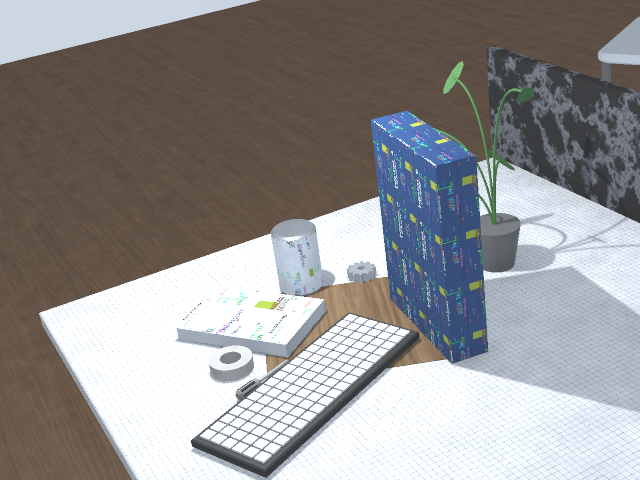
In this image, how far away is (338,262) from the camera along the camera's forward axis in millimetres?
1771

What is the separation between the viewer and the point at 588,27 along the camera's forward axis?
4.865 metres

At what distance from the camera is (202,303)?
65.10 inches

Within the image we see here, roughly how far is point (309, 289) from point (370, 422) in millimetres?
364

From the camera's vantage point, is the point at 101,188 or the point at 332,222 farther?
the point at 101,188

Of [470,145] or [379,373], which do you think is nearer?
[379,373]

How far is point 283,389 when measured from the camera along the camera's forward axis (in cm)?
142.0

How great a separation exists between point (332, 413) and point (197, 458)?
18.8 centimetres

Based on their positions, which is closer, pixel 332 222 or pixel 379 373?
pixel 379 373

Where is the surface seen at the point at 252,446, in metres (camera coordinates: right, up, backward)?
(-0.087, -0.267, -1.320)

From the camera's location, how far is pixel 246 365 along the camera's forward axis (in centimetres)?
148.9

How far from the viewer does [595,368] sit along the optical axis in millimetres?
1402

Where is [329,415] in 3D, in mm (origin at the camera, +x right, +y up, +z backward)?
(13, -235, -1367)

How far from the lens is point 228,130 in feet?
13.839

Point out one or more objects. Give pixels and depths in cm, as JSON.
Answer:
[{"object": "screwdriver", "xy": [255, 383], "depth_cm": 144.7}, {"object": "keyboard", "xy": [304, 394], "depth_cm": 140.3}]

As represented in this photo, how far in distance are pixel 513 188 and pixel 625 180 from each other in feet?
0.809

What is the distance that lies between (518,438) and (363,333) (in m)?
0.319

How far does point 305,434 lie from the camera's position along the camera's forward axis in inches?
52.39
